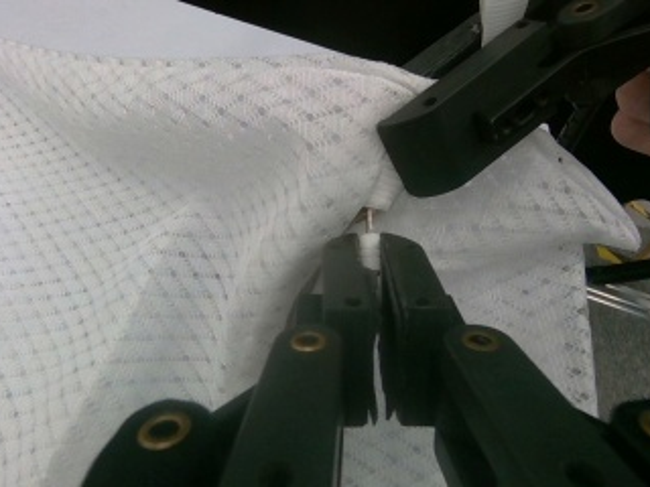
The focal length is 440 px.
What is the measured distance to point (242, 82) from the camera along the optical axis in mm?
122

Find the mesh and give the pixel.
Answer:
(100, 203)

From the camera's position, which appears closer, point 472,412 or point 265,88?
point 472,412

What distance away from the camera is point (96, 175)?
0.164 metres

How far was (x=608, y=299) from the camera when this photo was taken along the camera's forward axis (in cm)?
113.7

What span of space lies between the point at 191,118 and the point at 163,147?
2.0 cm

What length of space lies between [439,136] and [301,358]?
3.27 inches

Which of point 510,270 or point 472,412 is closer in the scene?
point 472,412

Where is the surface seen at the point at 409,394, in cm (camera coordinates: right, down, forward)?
(1.4, 2.6, 7.5)

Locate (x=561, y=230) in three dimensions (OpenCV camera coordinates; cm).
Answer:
(7.0, -0.4, 13.0)

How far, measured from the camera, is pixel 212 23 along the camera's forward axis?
31.4 centimetres

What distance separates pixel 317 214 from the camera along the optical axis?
0.107m

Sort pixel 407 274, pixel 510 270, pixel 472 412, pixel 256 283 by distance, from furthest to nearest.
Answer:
pixel 510 270, pixel 256 283, pixel 407 274, pixel 472 412

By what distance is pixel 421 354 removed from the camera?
7.4cm

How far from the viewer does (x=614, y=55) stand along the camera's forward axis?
11.5cm

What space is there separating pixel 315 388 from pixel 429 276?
0.034 metres

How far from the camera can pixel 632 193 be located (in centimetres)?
124.2

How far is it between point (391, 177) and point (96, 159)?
116 mm
